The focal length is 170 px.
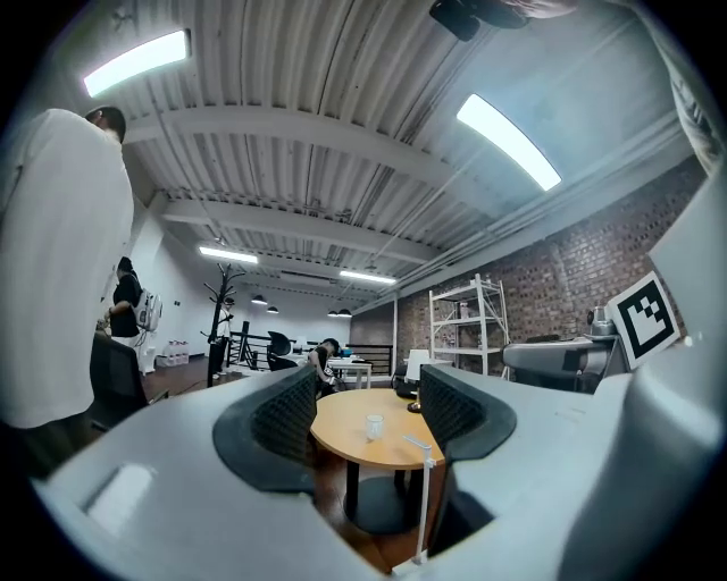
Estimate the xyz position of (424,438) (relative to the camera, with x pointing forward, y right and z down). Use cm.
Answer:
(55.8, 25.2, 64.6)

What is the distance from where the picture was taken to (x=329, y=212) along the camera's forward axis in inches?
95.30

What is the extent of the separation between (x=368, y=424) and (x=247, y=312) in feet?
17.502

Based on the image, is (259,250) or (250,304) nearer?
(259,250)

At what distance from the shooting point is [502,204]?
179.4 cm

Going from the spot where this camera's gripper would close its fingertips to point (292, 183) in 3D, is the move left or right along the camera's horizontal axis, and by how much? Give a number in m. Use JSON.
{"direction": "left", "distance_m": 0.914}

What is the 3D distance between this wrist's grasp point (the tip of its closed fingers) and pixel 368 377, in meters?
2.679

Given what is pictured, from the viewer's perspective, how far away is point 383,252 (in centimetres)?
282.7

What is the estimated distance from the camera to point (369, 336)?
217.34 inches

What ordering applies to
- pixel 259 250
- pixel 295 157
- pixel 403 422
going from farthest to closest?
pixel 259 250
pixel 295 157
pixel 403 422

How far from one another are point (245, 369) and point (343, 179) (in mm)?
4461

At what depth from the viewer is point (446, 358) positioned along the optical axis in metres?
2.862

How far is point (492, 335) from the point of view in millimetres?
2094

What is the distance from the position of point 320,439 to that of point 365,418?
295 mm

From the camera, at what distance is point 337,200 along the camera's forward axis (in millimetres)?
2183

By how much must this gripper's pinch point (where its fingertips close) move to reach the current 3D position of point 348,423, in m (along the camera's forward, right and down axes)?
(0.581, -0.087, 0.611)

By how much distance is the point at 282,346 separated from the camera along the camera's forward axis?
1207 mm

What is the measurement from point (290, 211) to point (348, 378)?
4026 millimetres

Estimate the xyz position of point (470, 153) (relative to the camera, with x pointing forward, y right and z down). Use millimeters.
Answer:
(1313, 1081, -1350)

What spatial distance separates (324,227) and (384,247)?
98.0 cm

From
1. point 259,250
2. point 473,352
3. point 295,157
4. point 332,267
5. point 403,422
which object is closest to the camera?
point 403,422

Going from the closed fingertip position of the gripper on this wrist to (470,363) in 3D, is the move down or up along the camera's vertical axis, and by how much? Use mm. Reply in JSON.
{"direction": "down", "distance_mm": 1187}

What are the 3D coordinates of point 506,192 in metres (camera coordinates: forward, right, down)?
(1.650, 1.806, -1.201)

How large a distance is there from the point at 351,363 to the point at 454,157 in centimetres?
300.0

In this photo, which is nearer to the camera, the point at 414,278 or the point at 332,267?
the point at 414,278

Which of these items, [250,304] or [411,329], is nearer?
[411,329]

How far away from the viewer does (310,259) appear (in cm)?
401.1
